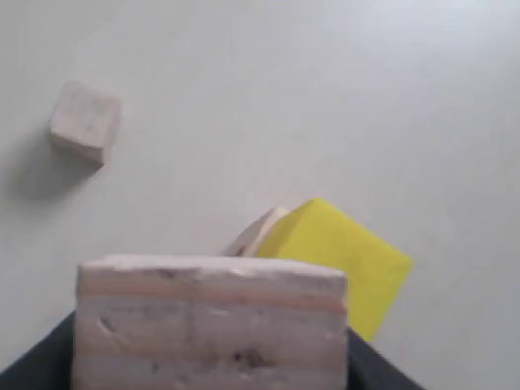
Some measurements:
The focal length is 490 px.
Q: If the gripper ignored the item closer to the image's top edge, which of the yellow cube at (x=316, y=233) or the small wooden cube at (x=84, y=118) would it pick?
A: the yellow cube
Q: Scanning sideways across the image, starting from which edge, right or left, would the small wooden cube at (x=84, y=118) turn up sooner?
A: left
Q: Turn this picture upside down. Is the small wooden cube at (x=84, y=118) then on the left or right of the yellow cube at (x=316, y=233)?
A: right
